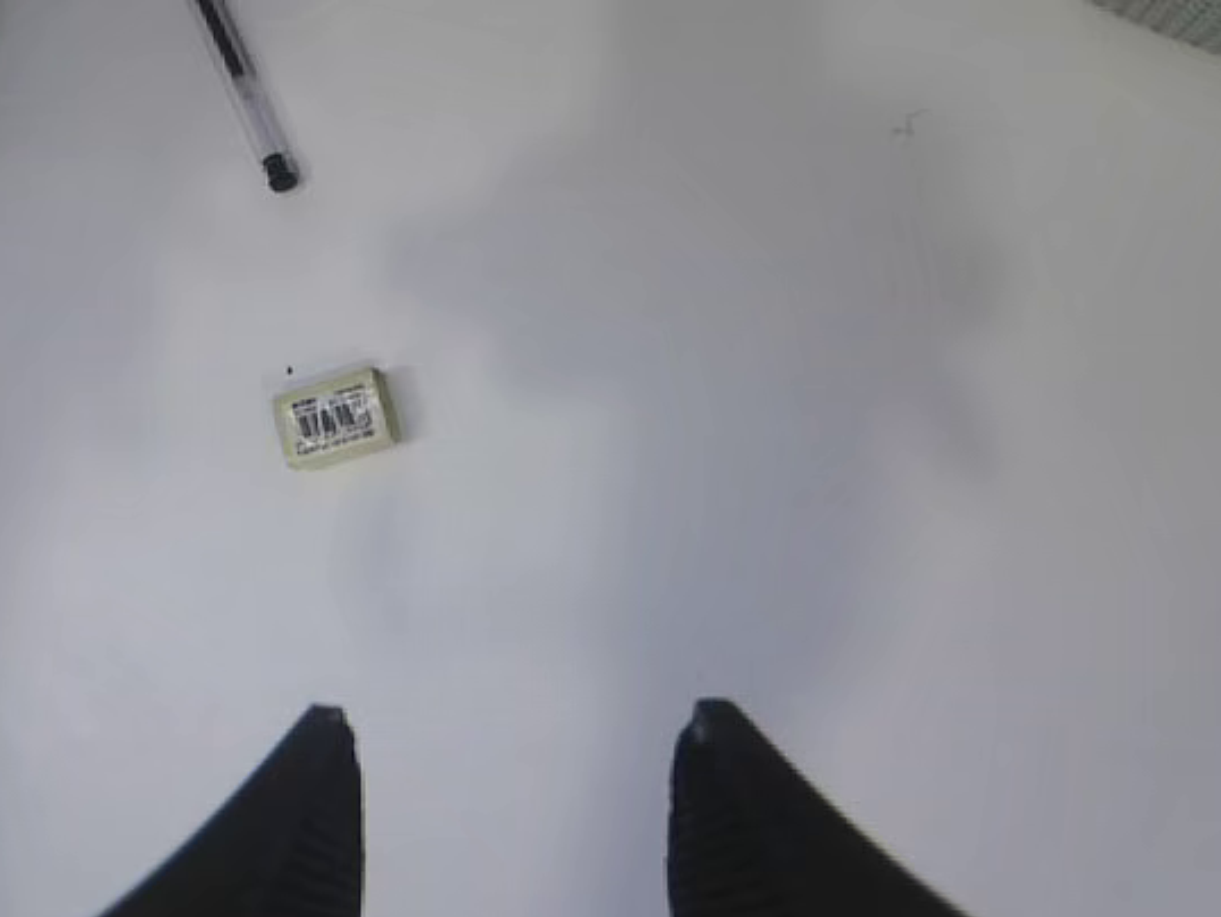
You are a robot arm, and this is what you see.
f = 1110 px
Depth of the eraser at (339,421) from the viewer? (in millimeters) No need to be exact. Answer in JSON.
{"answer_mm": 321}

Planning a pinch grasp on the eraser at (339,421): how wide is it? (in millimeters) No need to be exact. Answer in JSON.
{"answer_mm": 34}

